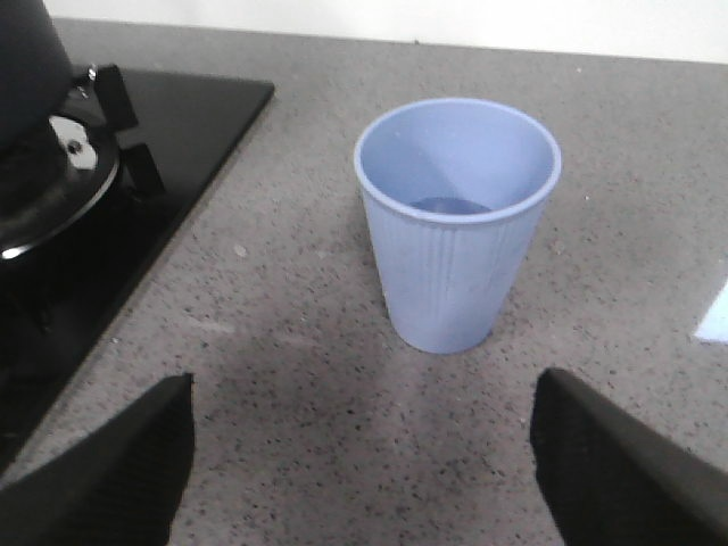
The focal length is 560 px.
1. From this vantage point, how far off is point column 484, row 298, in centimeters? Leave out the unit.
24.5
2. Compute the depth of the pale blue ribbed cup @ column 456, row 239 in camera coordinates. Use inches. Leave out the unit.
8.2
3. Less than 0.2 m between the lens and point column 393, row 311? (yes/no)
No.
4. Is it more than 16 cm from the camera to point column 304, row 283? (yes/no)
Yes.
